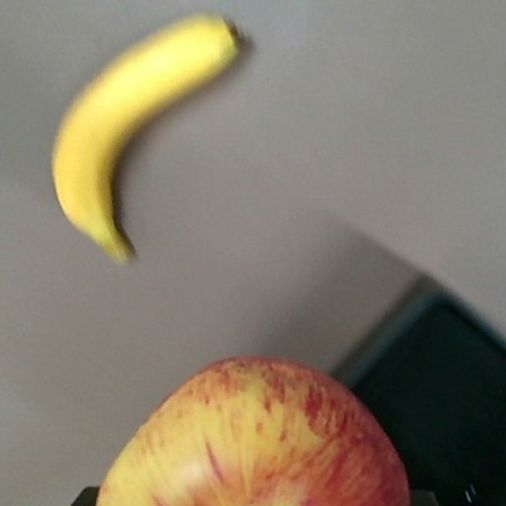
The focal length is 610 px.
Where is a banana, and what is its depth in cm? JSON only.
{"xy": [181, 58], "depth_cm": 40.5}
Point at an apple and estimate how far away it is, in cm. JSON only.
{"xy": [253, 503], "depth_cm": 12.3}
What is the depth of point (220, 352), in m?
0.493
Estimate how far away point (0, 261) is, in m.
0.499
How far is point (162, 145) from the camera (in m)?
0.458
